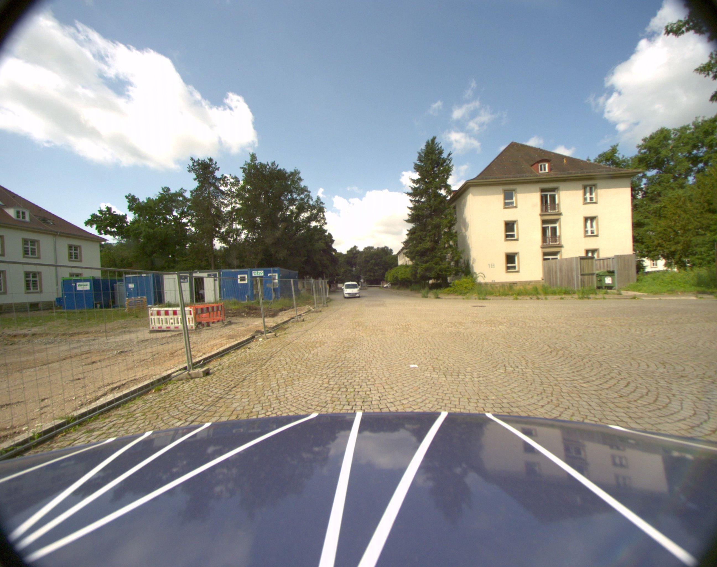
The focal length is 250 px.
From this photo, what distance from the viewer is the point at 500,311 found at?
40.0ft

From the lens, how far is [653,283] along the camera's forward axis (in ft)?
54.6

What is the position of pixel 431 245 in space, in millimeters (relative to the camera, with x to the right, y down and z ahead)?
(7902, -4447, 27601)

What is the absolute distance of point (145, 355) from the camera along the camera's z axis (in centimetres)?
823

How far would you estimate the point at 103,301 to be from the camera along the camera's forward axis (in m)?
21.9

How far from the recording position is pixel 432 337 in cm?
712

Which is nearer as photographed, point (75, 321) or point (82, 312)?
point (75, 321)

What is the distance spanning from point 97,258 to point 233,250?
705 inches

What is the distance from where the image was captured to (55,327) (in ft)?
46.3

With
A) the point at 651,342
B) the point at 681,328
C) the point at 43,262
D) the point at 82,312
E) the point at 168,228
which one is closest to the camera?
the point at 651,342

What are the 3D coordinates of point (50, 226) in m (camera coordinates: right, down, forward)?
(-38.19, -7.34, 31.05)

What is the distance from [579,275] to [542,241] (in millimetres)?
10887

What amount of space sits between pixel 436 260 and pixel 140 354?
24746mm

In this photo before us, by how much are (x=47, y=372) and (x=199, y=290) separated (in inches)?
781

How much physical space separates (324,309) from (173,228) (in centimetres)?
4997

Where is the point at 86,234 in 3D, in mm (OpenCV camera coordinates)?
(-37467, -7071, 34565)

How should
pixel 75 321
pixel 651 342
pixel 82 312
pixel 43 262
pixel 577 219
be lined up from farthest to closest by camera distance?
pixel 43 262
pixel 577 219
pixel 82 312
pixel 75 321
pixel 651 342

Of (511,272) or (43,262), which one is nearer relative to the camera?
(511,272)

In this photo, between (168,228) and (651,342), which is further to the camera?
(168,228)

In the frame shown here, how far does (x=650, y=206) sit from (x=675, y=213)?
45.7 ft

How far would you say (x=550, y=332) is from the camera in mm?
7542

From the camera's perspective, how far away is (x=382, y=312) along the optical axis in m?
13.5

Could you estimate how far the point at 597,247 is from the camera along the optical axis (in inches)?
1066
